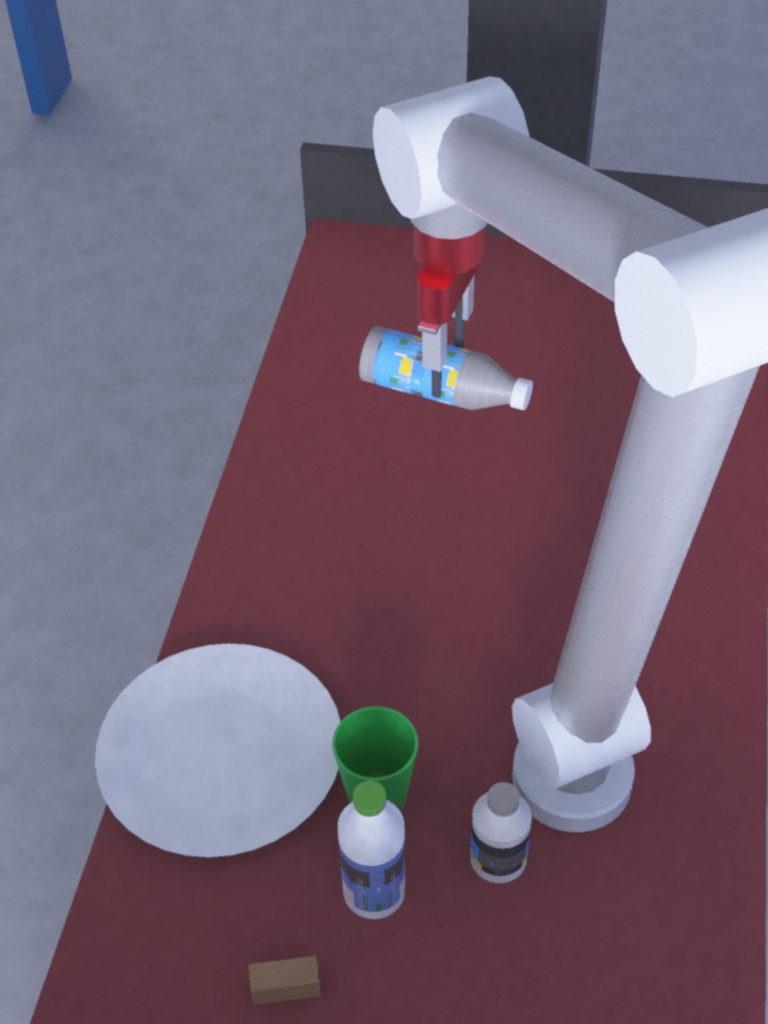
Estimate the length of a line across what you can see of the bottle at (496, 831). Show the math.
Physical size ~ 5.5 cm
Opposite edges: (472, 830), (529, 834)
Apparent size = sqrt((529 - 472)**2 + (834 - 830)**2) = 57 px
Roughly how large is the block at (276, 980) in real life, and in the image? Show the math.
Physical size ~ 6.4 cm
Opposite edges: (250, 984), (318, 976)
Apparent size = sqrt((318 - 250)**2 + (984 - 976)**2) = 68 px
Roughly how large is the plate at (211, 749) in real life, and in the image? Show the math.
Physical size ~ 25.5 cm
Opposite edges: (96, 745), (333, 755)
Apparent size = sqrt((333 - 96)**2 + (755 - 745)**2) = 237 px
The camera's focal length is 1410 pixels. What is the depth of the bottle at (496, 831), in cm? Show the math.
Depth = focal length * physical size / apparent size = 1410 * 5.5 / 57 = 136.1 cm
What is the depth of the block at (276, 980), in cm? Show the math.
Depth = focal length * physical size / apparent size = 1410 * 6.4 / 68 = 132.7 cm
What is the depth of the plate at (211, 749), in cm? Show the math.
Depth = focal length * physical size / apparent size = 1410 * 25.5 / 237 = 151.7 cm
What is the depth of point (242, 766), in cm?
151.1
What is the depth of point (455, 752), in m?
1.522
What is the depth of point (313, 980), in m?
1.323
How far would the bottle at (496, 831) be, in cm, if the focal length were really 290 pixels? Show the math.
Depth = focal length * physical size / apparent size = 290 * 5.5 / 57 = 28.0 cm
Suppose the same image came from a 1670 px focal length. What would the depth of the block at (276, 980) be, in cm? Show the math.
Depth = focal length * physical size / apparent size = 1670 * 6.4 / 68 = 157.2 cm
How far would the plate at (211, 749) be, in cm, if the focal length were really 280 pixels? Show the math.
Depth = focal length * physical size / apparent size = 280 * 25.5 / 237 = 30.1 cm
